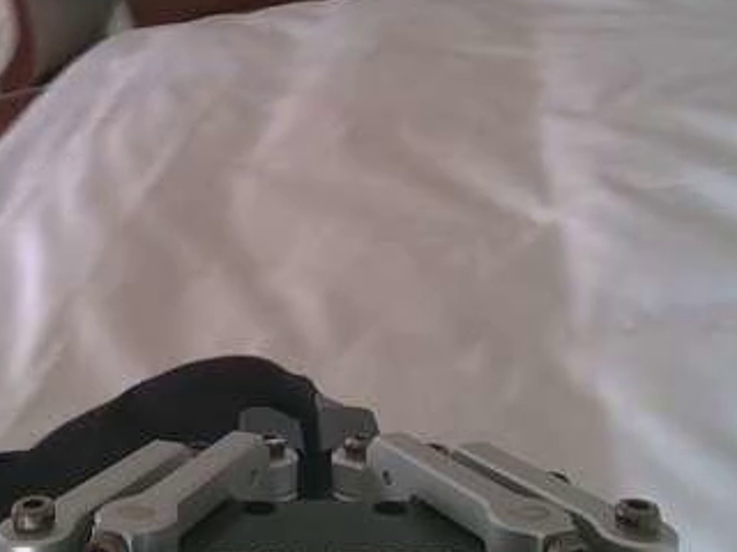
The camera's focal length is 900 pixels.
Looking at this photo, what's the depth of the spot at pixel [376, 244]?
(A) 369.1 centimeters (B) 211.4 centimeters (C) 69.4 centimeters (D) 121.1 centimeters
C
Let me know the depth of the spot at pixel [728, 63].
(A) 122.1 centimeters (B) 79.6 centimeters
B
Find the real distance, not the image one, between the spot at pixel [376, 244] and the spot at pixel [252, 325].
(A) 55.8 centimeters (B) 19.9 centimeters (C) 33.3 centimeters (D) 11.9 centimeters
D
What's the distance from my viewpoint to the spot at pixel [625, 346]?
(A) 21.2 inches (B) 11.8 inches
A
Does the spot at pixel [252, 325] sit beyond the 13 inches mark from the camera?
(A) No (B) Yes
B
